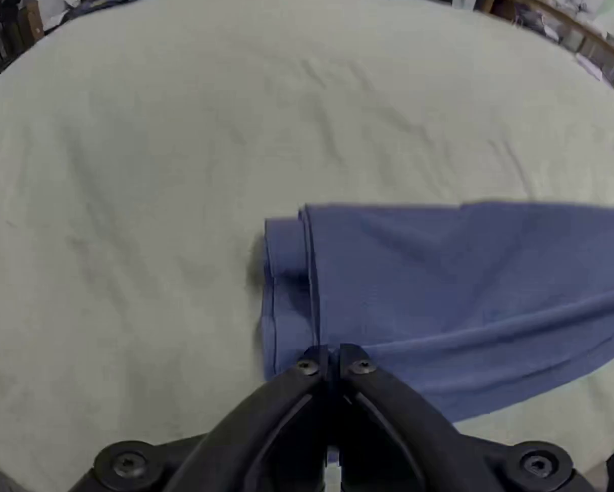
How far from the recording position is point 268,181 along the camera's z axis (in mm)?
187

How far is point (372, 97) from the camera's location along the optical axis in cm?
24.8

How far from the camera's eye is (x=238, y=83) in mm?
248

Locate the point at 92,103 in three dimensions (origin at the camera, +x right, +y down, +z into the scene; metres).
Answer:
(-0.238, -0.146, 0.231)

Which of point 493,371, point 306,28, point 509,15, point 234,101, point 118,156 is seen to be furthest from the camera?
point 509,15

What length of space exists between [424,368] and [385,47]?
0.391 m

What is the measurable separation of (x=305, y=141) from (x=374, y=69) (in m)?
0.164

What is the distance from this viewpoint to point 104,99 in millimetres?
234

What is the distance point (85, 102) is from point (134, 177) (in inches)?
6.67

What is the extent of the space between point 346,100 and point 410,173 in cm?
10.0

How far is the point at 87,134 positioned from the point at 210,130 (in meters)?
0.130

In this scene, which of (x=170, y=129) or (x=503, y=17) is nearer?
(x=170, y=129)

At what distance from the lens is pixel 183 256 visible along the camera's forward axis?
0.541ft

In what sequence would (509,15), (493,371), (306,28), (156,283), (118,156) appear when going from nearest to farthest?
1. (493,371)
2. (156,283)
3. (118,156)
4. (306,28)
5. (509,15)

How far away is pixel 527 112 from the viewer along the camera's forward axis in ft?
0.898

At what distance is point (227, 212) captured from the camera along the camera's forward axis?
0.572 feet

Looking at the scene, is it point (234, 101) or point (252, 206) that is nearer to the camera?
point (252, 206)

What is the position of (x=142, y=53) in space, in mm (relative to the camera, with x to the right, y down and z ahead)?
(-232, -252, 292)

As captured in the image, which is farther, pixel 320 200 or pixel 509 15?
pixel 509 15

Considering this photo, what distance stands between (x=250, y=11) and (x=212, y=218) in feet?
1.510

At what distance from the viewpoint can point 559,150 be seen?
239 mm

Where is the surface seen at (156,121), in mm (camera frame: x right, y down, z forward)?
(-134, -105, 215)

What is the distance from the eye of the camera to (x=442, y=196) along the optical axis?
0.187 meters
